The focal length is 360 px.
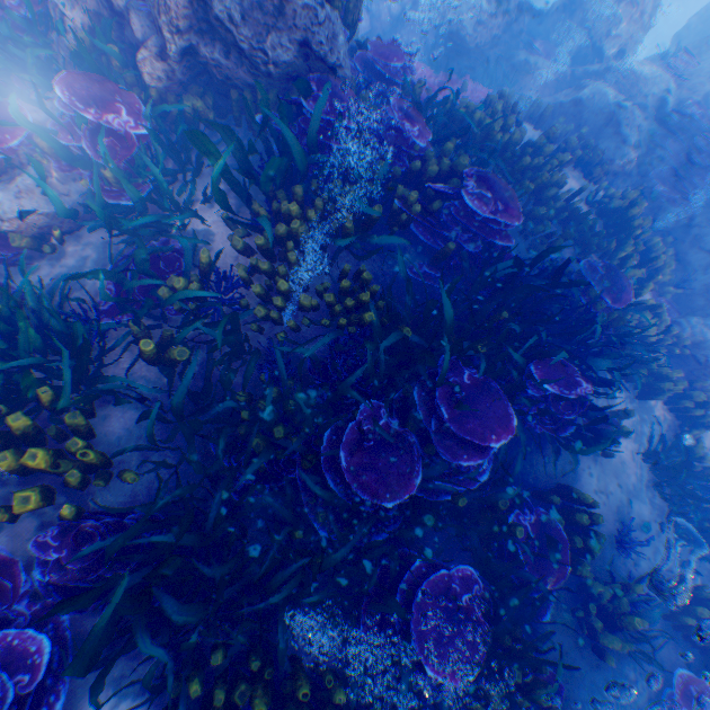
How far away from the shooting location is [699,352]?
800cm

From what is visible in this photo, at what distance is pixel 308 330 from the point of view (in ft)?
15.8

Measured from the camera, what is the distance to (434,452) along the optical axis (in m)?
4.31

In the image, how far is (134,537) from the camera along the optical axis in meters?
3.60

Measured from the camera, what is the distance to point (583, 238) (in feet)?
24.0

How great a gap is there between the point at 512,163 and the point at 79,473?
8.18 meters

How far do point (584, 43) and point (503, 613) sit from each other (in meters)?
16.2

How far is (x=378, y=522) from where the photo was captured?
14.3 feet

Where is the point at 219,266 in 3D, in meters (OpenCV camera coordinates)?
(-1.81, -1.18, 4.83)

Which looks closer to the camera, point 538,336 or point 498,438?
point 498,438

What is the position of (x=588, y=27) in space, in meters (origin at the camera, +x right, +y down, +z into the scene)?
(7.46, -10.43, 11.47)

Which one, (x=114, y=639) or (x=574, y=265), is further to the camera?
(x=574, y=265)

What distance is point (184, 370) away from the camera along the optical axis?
175 inches

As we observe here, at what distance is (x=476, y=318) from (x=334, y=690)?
4409mm

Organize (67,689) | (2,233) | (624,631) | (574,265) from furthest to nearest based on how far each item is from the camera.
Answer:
1. (574,265)
2. (624,631)
3. (2,233)
4. (67,689)

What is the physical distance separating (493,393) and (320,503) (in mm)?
2431

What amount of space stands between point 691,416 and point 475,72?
12446 mm

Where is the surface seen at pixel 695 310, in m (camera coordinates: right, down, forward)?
(8.49, -1.11, 8.95)

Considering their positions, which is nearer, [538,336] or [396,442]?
[396,442]

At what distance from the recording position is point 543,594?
416cm

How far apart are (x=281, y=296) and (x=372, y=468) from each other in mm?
2266

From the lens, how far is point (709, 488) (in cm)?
697

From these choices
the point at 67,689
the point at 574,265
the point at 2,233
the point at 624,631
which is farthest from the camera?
the point at 574,265
